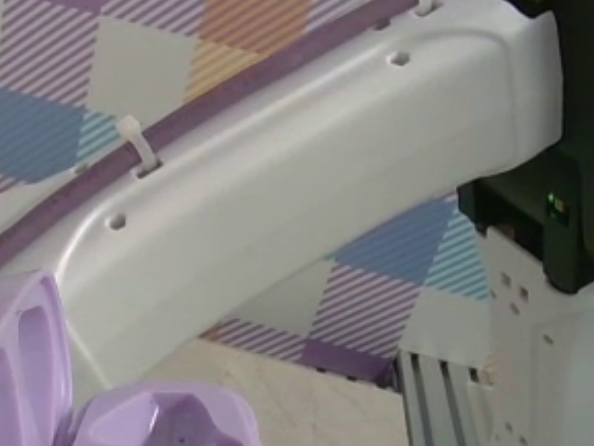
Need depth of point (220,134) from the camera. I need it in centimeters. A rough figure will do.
23
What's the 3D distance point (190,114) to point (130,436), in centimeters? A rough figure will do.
16
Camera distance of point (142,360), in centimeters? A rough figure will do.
23
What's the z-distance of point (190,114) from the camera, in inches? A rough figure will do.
9
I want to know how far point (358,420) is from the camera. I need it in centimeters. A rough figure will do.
71
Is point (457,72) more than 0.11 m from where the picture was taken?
Yep.
